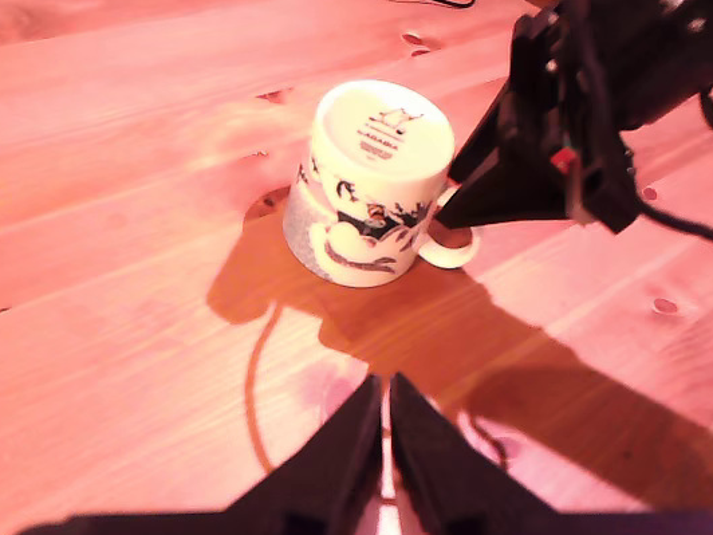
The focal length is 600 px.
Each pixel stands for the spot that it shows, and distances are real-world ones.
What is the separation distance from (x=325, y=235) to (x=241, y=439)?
0.356 ft

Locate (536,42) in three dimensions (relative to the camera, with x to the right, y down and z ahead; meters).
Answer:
(0.082, -0.103, 0.275)

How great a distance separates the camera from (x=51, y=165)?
341 millimetres

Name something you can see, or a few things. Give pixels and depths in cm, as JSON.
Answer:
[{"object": "cup", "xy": [367, 187], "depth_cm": 28.5}]

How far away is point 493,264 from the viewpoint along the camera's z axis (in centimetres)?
37.2

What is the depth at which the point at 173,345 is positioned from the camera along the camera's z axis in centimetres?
29.5

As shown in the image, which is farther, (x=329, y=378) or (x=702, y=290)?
(x=702, y=290)

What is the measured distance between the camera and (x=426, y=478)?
0.088 metres

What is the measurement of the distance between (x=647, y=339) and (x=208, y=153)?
289 mm

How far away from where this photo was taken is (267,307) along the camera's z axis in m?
0.318

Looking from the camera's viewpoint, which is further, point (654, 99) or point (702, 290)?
point (702, 290)

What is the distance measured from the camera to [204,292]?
31.5 cm

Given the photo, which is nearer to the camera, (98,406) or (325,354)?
(98,406)

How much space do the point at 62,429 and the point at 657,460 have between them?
0.289 metres

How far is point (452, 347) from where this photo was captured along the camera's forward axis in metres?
0.329

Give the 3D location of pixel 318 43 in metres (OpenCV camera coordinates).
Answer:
(-0.029, -0.171, 0.463)

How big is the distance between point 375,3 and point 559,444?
385 mm

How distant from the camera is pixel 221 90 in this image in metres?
0.408
